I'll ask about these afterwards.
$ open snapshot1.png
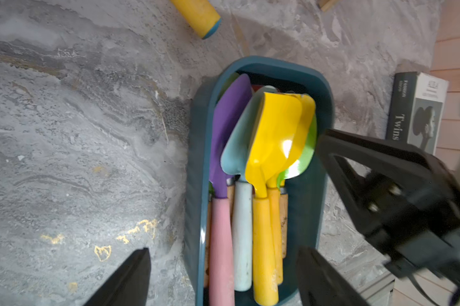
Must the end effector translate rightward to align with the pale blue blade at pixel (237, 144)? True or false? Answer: true
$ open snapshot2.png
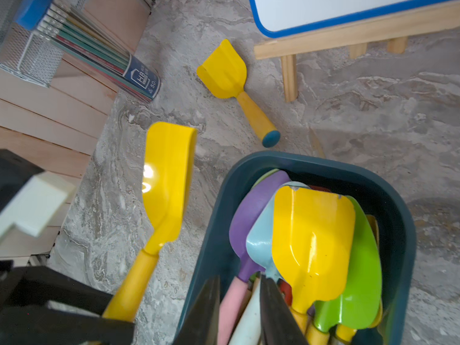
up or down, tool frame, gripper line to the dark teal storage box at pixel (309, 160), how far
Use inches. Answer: That's 0.6 inches up, gripper frame.
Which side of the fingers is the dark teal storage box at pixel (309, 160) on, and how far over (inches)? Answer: My estimate is 2.3 inches right.
